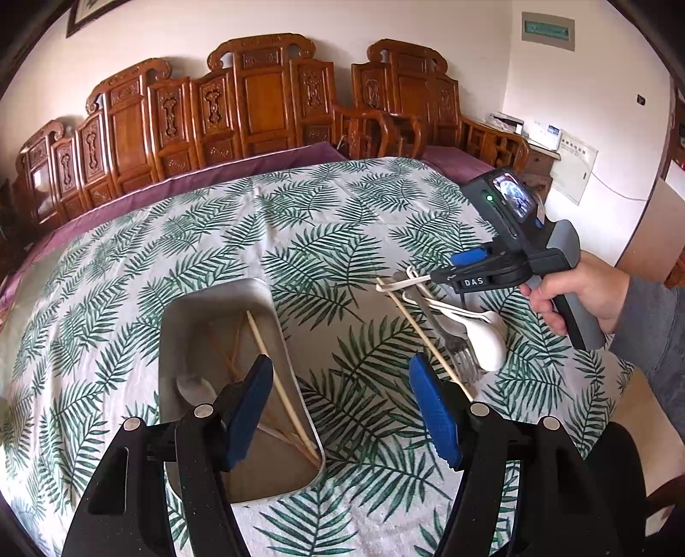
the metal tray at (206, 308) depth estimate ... 26.8 cm
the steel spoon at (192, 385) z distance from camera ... 20.9 cm
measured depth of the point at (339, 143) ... 113.9 cm
